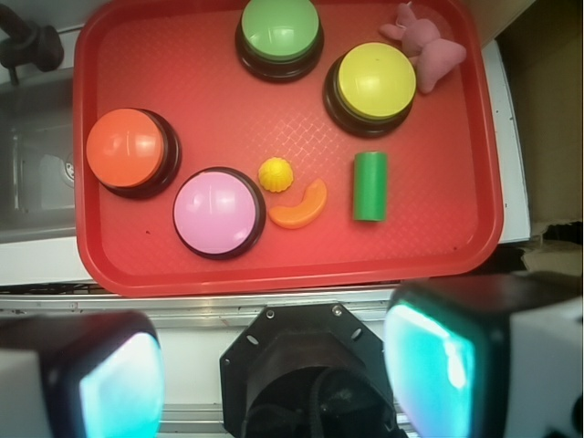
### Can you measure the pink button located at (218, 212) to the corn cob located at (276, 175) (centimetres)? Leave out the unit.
6.2

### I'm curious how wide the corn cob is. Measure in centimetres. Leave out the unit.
3.2

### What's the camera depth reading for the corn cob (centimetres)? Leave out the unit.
27.3

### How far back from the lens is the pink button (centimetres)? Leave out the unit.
25.6

